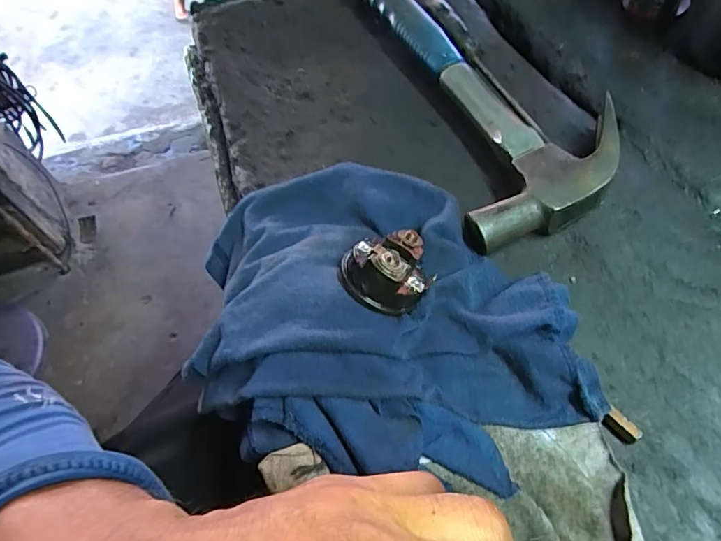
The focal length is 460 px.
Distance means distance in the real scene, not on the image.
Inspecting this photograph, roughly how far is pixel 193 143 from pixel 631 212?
7.141 feet

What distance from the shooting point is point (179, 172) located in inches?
66.17

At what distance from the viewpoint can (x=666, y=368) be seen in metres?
0.228

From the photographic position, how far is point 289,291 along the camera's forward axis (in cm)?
25.4

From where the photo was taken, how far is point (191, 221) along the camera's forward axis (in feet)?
4.961

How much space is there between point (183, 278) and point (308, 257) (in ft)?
3.923

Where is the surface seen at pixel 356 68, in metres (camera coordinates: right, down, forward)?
(-0.003, -0.181, 0.415)

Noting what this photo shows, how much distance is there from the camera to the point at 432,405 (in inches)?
8.59

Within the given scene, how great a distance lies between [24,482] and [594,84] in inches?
16.75

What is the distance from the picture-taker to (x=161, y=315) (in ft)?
4.302

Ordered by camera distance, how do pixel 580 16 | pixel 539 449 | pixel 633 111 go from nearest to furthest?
pixel 539 449 < pixel 633 111 < pixel 580 16

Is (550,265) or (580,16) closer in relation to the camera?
(550,265)

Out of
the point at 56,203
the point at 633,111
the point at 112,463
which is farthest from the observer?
the point at 56,203

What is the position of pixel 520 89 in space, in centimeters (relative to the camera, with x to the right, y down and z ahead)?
(12.9, -14.6, 36.5)

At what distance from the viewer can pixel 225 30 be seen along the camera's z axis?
0.462 metres

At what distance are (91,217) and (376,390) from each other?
5.393 feet

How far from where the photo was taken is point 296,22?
468mm

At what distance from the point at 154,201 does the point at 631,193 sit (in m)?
1.547

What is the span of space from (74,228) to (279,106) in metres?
1.400

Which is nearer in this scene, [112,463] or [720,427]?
[112,463]

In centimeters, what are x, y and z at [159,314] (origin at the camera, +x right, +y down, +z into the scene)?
(-55.1, 12.2, 131.5)

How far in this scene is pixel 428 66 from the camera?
0.370 m

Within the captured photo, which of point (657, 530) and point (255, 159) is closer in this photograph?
point (657, 530)
